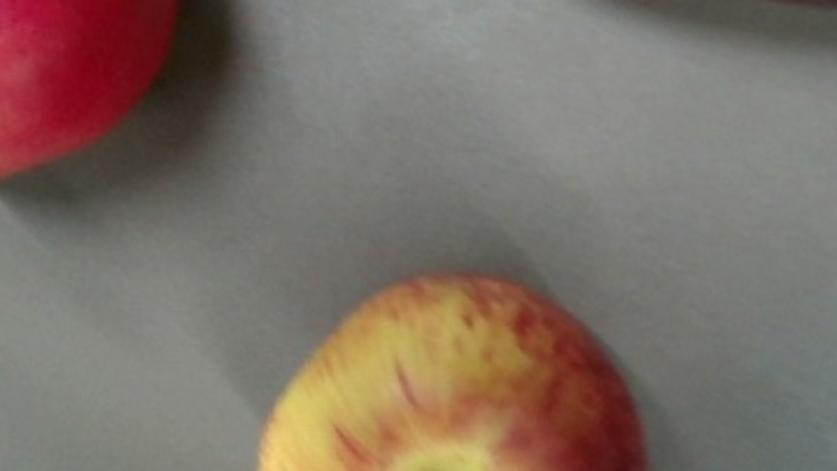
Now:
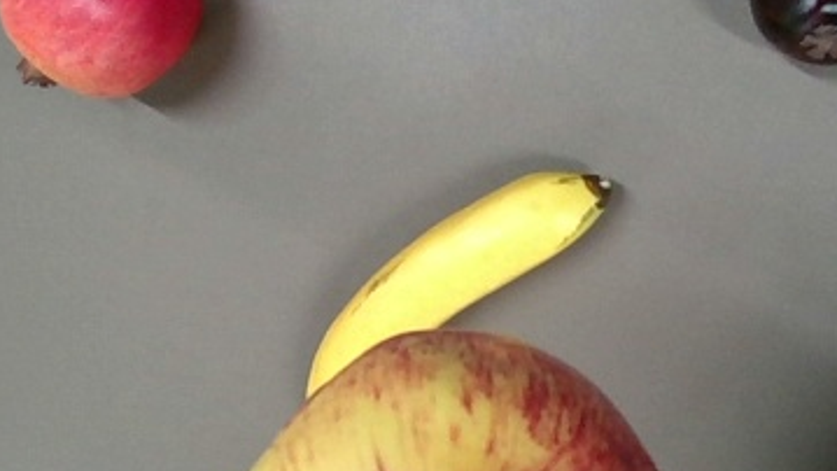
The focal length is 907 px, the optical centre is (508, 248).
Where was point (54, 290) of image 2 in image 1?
out of view
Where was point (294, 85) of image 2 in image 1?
[288, 253]
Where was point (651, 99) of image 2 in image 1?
out of view
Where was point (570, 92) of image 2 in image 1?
[782, 443]
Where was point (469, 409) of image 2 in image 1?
moved
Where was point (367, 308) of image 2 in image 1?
out of view
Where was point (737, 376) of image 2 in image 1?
out of view
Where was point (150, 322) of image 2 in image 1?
out of view
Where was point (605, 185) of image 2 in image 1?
out of view
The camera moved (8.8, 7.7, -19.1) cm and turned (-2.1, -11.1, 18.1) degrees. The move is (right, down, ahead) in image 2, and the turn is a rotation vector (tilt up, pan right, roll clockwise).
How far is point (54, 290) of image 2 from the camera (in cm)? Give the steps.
Same point in image 1: out of view, so can't triangulate
Estimated depth ≈ 45.4 cm
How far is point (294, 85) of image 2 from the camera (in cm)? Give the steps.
Same point in image 1: (288, 253)
Lens distortion: small
Corrected for the turn = (288, 253) rotated by (2.1, 11.1, -18.1) degrees = (472, 260)
Parallax in x = 472 − 294 = 178 px
Pixels from centre = 472 − 508 = -36 px
Depth = (focal length × move right − pixels from centre × move ahead) ÷ parallax = (907 × 8.8 − (-36) × (-19.1)) ÷ 178 = (7981.6 − 687.6) ÷ 178 = 7294 ÷ 178 = 41.0 cm
